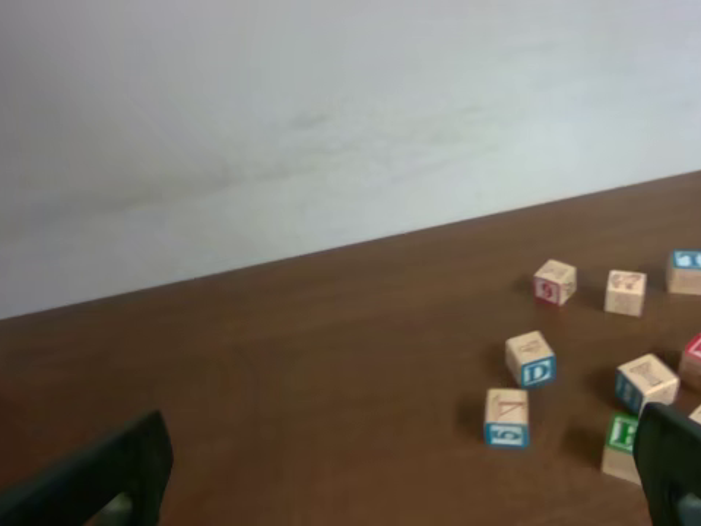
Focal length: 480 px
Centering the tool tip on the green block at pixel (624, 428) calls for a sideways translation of 15.0 centimeters right.
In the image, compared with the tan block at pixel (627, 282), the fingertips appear lower.
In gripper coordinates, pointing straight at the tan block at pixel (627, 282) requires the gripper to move down.
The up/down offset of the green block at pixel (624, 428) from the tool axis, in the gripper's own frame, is 17.1 centimeters down.
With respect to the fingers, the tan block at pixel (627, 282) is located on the right.
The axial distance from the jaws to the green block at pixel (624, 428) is 17.0 centimeters.
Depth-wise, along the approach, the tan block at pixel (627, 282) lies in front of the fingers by 31.7 centimeters.
